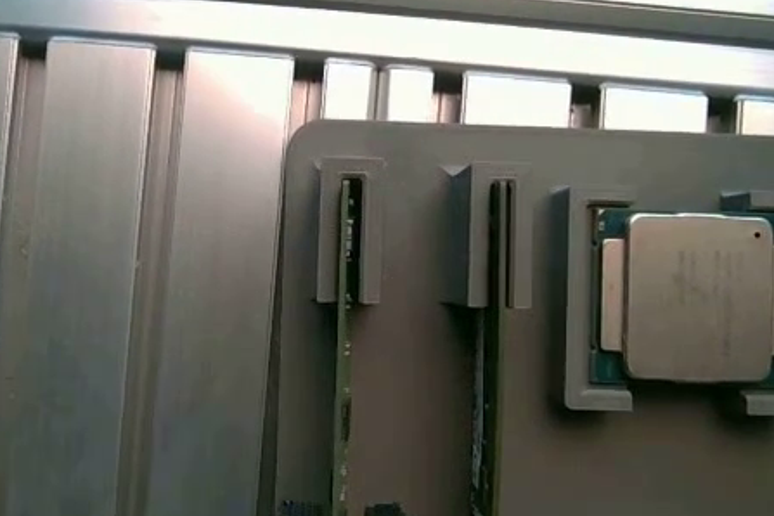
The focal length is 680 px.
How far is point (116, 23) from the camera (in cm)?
19.6
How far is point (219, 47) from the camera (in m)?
0.196
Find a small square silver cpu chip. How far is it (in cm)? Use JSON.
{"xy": [696, 267], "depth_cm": 17.2}
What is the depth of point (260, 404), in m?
0.191
